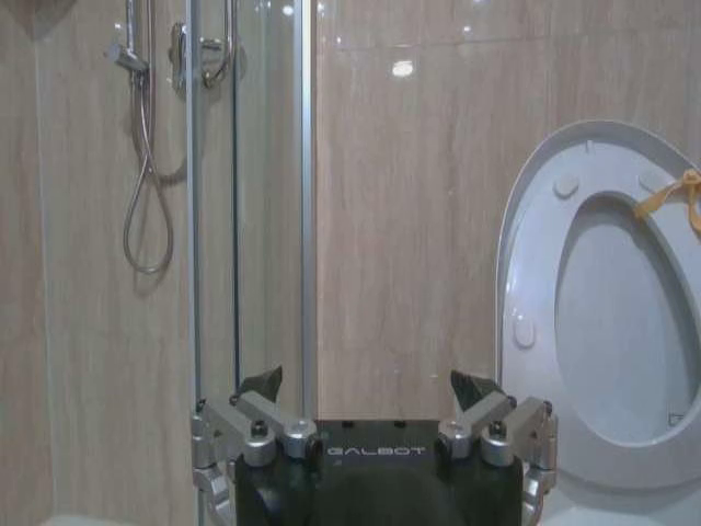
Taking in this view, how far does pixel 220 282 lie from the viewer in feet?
2.041

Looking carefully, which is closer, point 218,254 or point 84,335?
point 218,254

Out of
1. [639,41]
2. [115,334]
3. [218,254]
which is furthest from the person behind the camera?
[115,334]

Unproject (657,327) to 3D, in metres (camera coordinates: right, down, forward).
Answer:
(0.507, 0.074, 0.585)

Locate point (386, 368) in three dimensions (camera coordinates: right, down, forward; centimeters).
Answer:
(8.7, 20.0, 94.1)

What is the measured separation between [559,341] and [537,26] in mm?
604

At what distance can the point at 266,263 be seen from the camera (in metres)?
0.793

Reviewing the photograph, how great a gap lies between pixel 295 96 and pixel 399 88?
27.3 centimetres

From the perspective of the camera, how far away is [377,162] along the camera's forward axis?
0.944 meters

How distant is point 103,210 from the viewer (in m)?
1.047

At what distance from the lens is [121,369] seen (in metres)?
1.039

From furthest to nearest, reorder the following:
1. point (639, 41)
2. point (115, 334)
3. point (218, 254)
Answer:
point (115, 334), point (639, 41), point (218, 254)

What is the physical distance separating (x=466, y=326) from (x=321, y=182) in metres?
0.478

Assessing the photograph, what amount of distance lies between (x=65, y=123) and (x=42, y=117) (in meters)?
0.078

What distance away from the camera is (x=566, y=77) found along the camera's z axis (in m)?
0.859

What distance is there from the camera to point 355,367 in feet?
3.136

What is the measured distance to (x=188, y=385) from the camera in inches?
39.48

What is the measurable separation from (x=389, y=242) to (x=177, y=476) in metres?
0.778

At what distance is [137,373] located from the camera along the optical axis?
3.384ft

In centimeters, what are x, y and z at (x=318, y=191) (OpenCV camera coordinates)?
(-9.6, -15.8, 97.6)

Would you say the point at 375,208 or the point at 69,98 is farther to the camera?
the point at 69,98

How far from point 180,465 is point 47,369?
0.480 metres
